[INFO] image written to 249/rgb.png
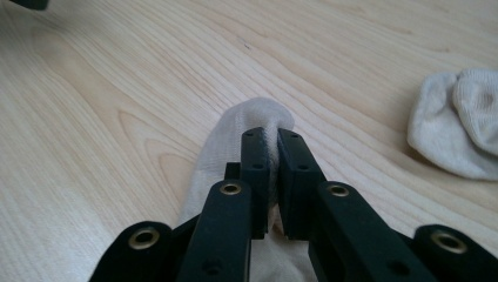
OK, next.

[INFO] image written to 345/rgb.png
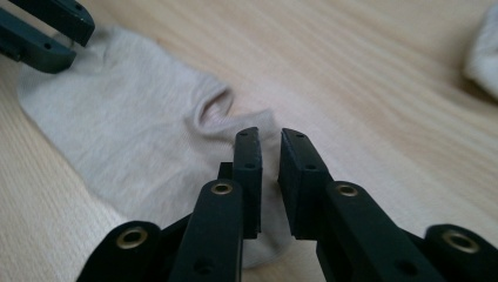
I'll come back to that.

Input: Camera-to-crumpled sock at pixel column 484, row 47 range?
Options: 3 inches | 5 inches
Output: 5 inches
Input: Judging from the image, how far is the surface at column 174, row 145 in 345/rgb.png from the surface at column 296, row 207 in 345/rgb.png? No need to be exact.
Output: 3 inches
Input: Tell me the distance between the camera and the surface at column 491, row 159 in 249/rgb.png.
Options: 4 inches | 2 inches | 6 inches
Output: 6 inches
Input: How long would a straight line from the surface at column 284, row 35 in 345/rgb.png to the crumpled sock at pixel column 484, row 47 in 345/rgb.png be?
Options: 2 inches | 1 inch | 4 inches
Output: 4 inches
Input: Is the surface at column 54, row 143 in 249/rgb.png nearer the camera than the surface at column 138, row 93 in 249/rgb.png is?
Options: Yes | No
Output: Yes
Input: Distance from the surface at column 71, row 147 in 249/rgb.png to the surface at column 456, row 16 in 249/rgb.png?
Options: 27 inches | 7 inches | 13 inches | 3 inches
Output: 13 inches
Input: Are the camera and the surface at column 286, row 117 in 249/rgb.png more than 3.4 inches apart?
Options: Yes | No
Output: Yes
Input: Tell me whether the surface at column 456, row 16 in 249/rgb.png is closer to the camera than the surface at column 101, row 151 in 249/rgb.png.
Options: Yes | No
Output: No
